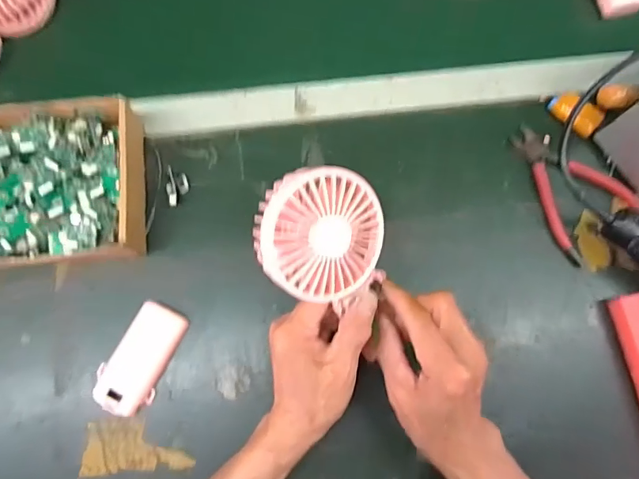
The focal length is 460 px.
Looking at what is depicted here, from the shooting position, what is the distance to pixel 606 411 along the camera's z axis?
422 mm

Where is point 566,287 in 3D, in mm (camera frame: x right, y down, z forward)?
(243, 47, 449)

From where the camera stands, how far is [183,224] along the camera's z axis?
440 millimetres

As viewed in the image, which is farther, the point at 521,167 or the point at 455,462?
the point at 521,167

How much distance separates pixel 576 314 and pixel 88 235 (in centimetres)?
46.0

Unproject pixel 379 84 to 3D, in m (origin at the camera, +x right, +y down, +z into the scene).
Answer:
(0.064, -0.162, 0.480)

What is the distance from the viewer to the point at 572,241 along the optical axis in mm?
457

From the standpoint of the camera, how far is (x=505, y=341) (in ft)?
1.415

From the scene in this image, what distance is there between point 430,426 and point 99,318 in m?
0.296

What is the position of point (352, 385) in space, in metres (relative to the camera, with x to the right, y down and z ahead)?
(0.024, 0.108, 0.339)

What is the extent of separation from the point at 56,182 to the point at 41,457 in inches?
9.33

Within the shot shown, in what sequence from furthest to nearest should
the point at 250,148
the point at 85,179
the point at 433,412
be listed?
the point at 250,148, the point at 85,179, the point at 433,412

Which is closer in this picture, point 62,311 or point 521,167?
point 62,311

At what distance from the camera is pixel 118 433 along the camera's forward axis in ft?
1.294

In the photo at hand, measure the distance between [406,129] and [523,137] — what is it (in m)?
0.127

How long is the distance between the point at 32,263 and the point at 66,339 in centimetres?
7.6

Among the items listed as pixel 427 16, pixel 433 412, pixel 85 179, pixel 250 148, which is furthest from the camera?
pixel 427 16

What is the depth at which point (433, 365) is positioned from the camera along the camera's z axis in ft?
1.029

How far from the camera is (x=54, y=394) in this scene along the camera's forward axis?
1.316 feet

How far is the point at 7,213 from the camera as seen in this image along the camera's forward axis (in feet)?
1.348

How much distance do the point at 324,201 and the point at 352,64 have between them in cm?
62.4

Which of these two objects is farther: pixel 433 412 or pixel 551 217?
pixel 551 217

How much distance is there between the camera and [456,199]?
1.498 feet
